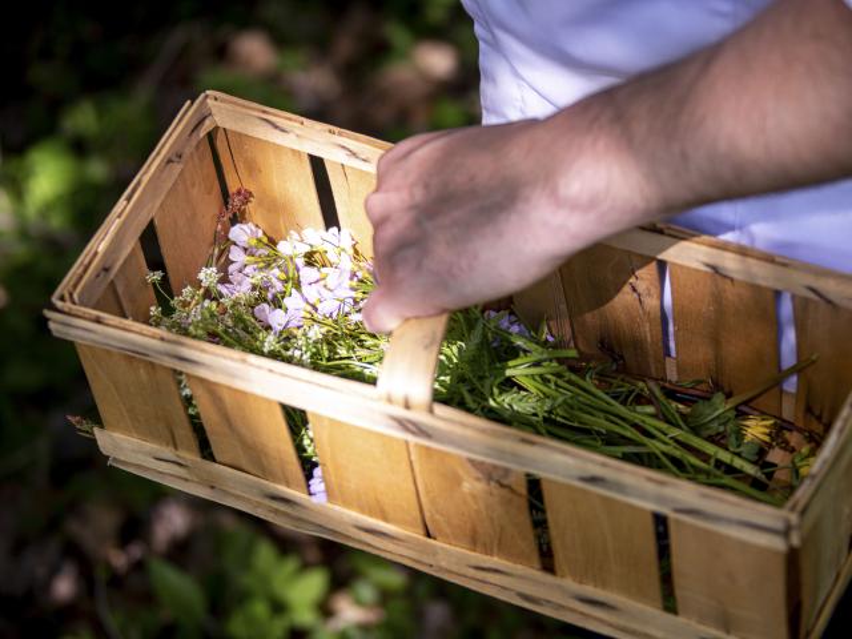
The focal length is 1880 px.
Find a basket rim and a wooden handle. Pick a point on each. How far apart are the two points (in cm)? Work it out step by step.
Basket rim: pixel (445, 429), depth ≈ 83.9 cm
Wooden handle: pixel (412, 362), depth ≈ 84.6 cm
Offset across the image ≈ 3.3 cm
Depth offset = 84.6 - 83.9 = 0.7 cm
Straight-line distance = √(offset across the image² + depth offset²) = √(3.3² + 0.7²) = 3.4 cm
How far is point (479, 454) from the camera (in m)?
0.841
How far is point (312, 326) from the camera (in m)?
0.990
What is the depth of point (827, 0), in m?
0.721
